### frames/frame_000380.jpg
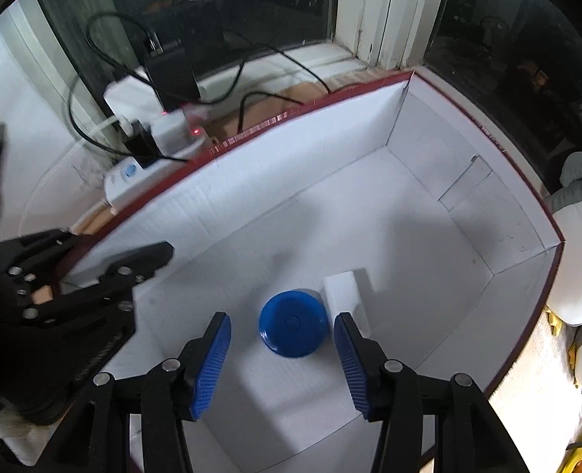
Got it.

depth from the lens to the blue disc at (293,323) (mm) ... 167
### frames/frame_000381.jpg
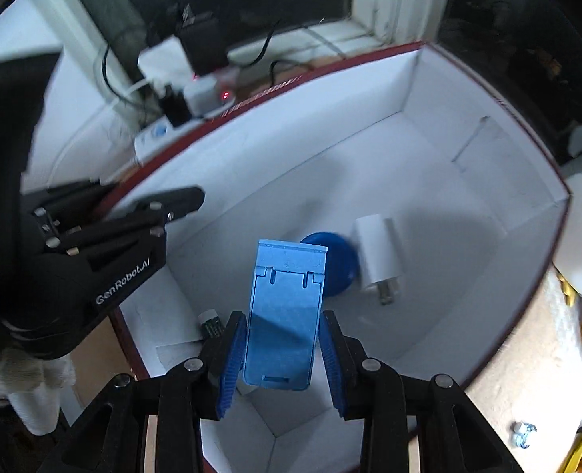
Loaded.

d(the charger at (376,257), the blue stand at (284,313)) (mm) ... 77
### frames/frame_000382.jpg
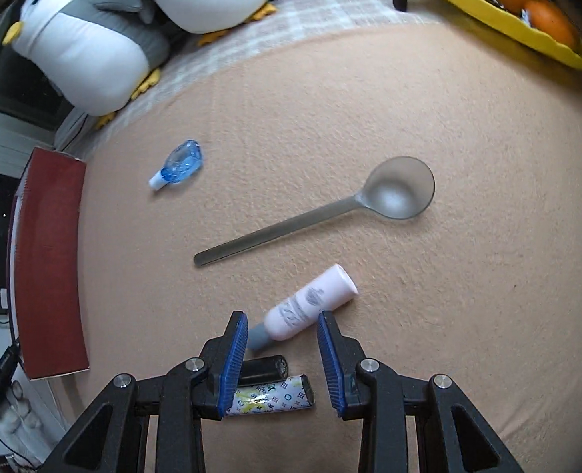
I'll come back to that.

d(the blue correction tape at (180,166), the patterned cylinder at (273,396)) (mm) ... 183
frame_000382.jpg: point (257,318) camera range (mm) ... 152
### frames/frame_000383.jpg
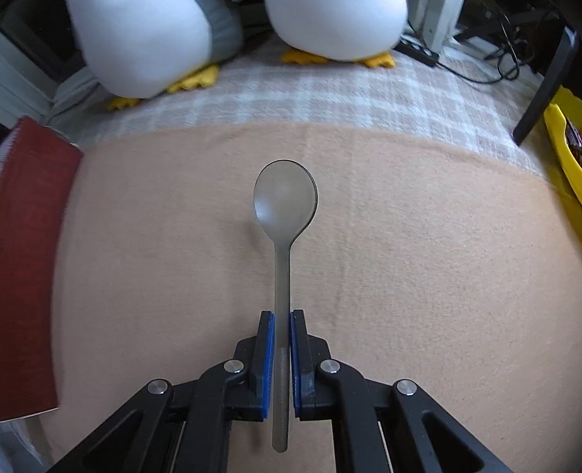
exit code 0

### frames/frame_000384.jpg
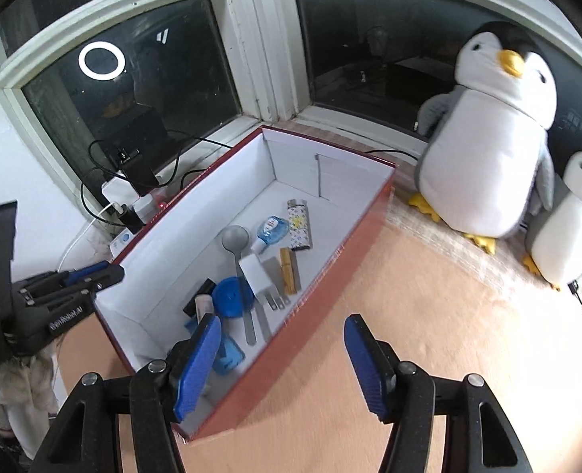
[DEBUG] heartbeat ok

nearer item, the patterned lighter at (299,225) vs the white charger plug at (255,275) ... white charger plug
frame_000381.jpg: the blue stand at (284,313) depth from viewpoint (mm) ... 116
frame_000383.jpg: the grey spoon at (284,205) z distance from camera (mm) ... 129
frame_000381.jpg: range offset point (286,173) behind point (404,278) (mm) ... 36
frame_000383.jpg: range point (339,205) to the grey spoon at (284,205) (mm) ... 44
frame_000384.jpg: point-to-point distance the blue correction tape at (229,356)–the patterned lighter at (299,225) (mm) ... 187
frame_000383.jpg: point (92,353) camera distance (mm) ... 146
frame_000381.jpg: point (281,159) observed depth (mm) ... 198
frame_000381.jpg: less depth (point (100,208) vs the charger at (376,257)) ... point (100,208)
